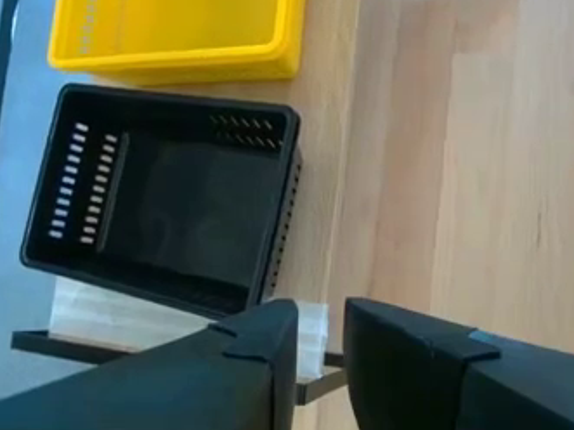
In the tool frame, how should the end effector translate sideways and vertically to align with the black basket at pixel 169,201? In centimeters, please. Left: 7.6cm, then down: 5.3cm.
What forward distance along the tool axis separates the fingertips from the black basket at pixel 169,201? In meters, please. 0.260m.
